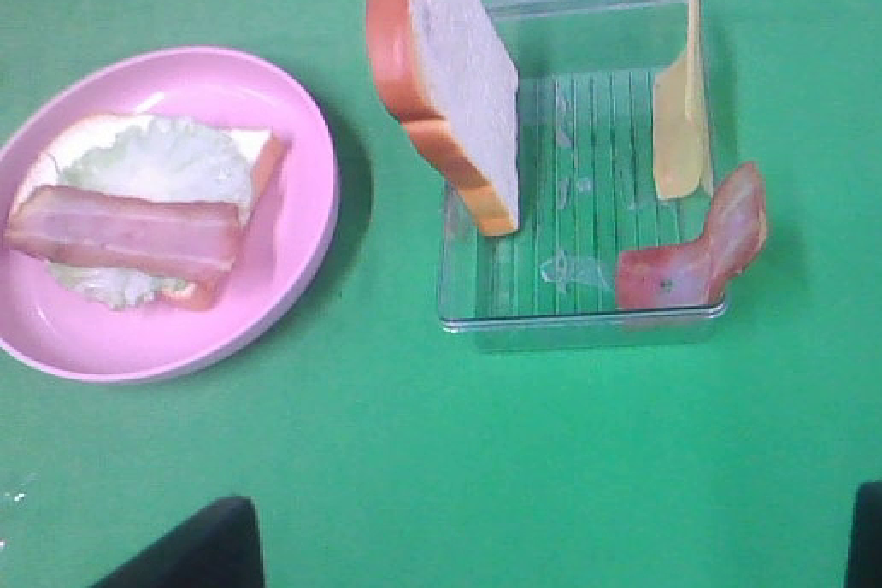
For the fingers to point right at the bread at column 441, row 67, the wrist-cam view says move up.
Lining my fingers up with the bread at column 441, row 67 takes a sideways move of 0.040 metres left.
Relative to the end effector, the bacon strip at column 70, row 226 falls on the left.
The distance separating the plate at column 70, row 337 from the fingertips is 0.415 metres.
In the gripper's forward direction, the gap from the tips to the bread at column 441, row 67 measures 0.291 metres.
